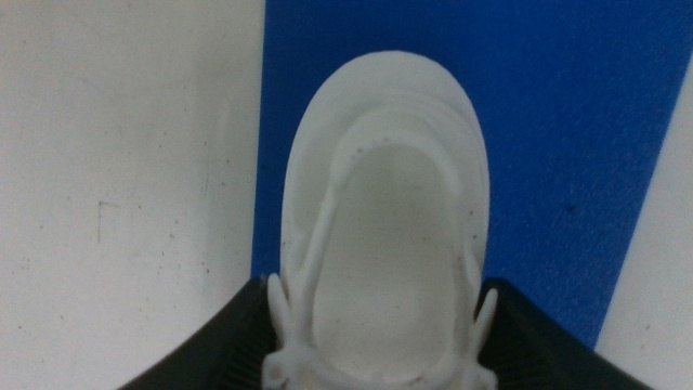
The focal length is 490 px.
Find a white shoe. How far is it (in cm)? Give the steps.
Pixel: (374, 296)
Opposite edges: (283, 220), (487, 220)
Span in the image = 487 - 283 = 204 px
Real span ≈ 5.4 cm
Depth = focal length · real span / span in the image = 490 · 5.4 / 204 = 13.0 cm
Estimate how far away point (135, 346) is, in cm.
16.4
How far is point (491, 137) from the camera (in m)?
0.123
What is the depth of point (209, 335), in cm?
9.1
